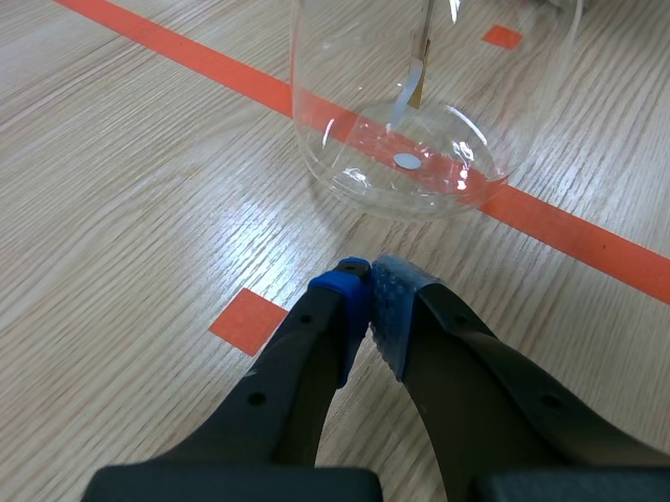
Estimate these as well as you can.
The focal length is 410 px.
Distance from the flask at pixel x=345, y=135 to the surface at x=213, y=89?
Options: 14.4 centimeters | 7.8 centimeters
7.8 centimeters
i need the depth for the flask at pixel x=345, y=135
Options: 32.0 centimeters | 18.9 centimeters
18.9 centimeters
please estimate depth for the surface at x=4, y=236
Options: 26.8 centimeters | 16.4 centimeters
16.4 centimeters
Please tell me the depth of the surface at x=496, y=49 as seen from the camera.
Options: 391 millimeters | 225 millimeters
225 millimeters
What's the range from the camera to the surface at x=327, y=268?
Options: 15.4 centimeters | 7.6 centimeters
15.4 centimeters
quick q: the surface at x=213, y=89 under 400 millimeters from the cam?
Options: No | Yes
Yes
